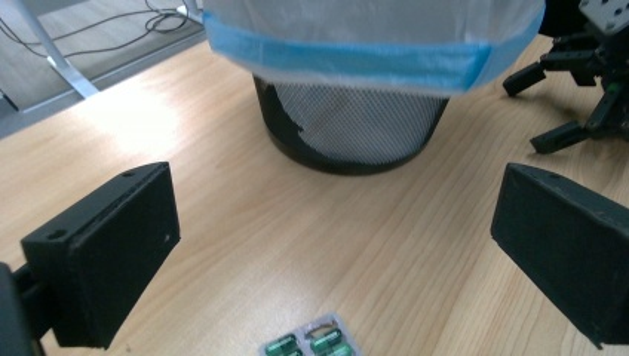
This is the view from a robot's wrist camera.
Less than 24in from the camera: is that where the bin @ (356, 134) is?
yes

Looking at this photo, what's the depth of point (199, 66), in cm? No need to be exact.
about 43cm

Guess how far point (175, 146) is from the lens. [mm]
about 333mm

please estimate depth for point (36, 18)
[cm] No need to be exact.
about 138cm

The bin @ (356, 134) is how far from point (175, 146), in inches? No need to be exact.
about 8in

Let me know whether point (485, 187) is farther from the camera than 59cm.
no

